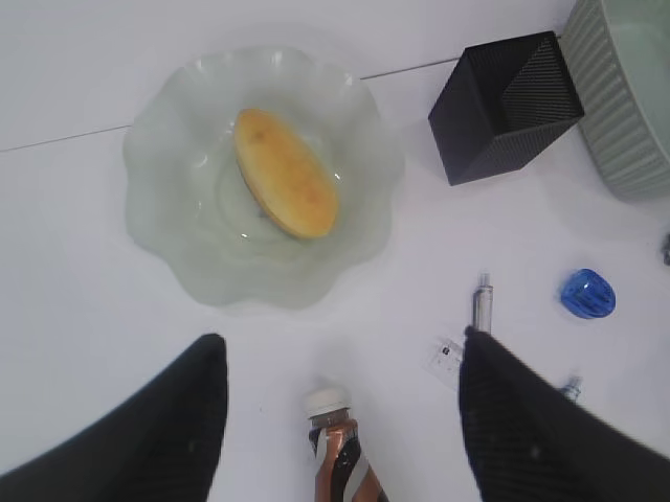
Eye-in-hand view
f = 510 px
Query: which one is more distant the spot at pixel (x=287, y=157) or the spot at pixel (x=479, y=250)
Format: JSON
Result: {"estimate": "spot at pixel (x=479, y=250)"}
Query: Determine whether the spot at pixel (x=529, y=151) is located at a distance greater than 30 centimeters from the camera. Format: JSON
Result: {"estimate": true}
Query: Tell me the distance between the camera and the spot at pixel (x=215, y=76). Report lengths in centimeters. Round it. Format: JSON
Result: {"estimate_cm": 42}
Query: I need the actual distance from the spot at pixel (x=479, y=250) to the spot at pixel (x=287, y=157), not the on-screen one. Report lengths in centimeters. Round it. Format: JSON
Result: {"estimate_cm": 19}
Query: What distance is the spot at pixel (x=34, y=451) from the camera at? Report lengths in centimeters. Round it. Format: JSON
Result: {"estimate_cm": 39}
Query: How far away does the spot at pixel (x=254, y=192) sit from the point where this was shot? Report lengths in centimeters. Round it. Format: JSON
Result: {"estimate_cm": 41}
